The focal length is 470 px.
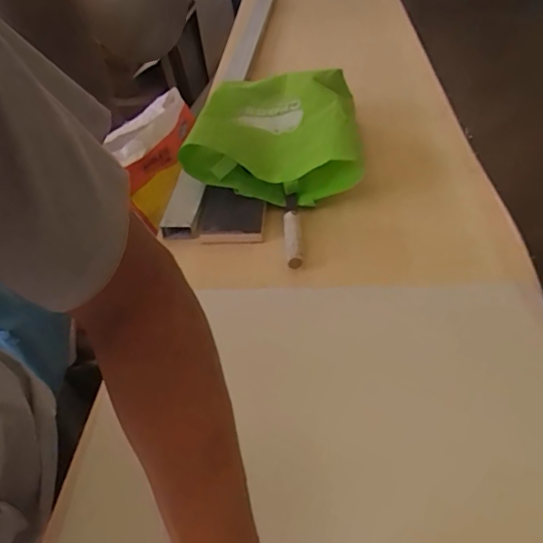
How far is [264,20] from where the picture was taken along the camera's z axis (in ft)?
6.473

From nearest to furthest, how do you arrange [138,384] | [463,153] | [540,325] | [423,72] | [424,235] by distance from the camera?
[138,384] < [540,325] < [424,235] < [463,153] < [423,72]

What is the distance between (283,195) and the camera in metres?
0.765

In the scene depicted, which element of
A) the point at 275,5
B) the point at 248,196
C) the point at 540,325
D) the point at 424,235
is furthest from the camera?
the point at 275,5

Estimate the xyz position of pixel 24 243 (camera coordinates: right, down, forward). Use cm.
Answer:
(-11.3, -1.3, 21.7)

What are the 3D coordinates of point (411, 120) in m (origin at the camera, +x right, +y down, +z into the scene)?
(0.289, -0.311, 0.979)

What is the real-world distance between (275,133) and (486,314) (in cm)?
47.2

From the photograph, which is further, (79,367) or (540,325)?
(79,367)

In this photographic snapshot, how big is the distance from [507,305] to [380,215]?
0.239 metres

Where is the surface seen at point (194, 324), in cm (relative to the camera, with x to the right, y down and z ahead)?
(-4.9, 3.3, 30.1)

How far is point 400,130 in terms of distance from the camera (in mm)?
935

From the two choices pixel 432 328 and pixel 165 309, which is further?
pixel 432 328

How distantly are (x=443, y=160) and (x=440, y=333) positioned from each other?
1.248 feet

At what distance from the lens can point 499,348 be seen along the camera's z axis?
55.7 centimetres

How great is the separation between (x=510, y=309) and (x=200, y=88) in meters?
1.824

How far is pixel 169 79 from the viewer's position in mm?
2013

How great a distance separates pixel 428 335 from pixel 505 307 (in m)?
0.106

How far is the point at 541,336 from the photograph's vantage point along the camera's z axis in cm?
55.6

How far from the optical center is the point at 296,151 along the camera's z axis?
2.586ft

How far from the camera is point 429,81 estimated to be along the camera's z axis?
119.9cm

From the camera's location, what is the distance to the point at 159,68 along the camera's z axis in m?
2.012

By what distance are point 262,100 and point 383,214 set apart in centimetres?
35.5

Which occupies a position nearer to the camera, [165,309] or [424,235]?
[165,309]
